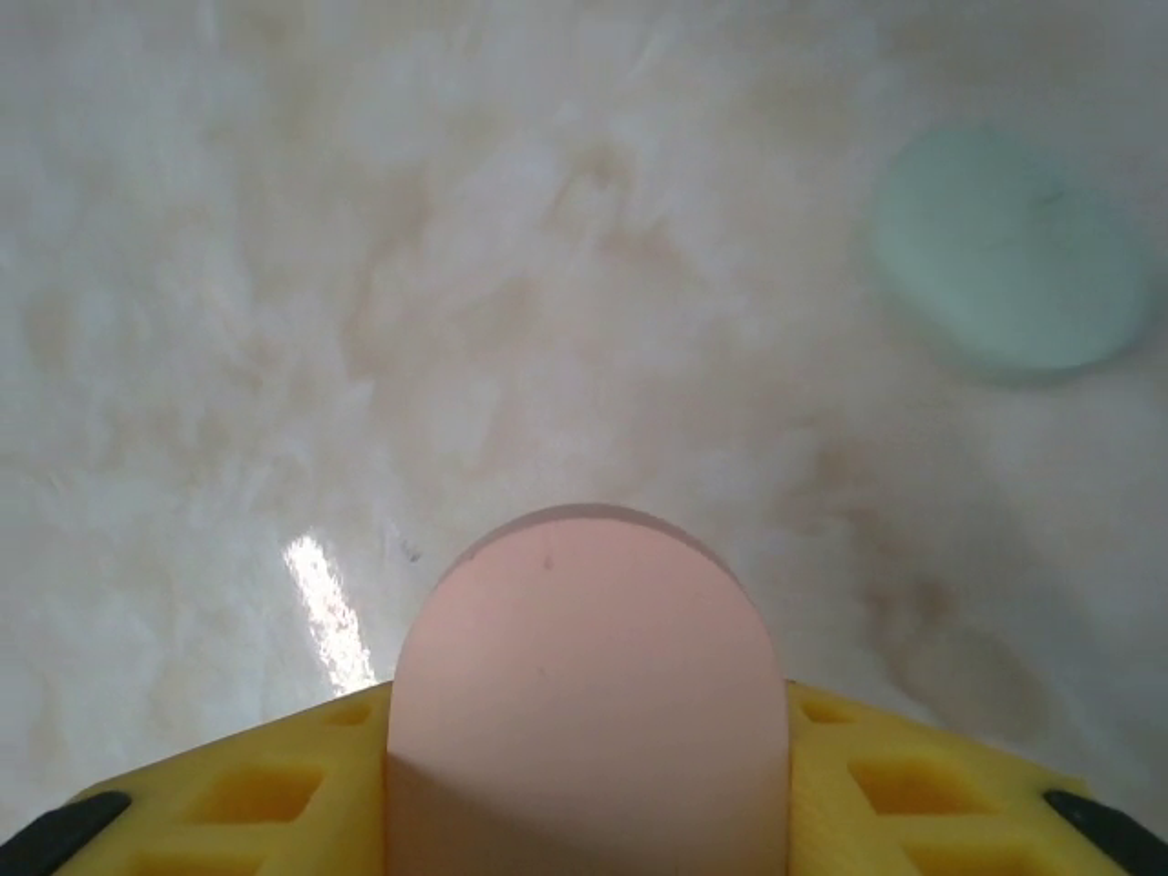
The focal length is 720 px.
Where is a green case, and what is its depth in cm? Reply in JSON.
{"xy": [1004, 252], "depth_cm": 14.3}
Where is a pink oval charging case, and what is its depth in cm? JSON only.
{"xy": [586, 676], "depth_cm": 6.9}
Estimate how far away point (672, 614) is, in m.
0.070
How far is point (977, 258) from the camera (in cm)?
14.4
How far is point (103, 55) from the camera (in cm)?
22.1
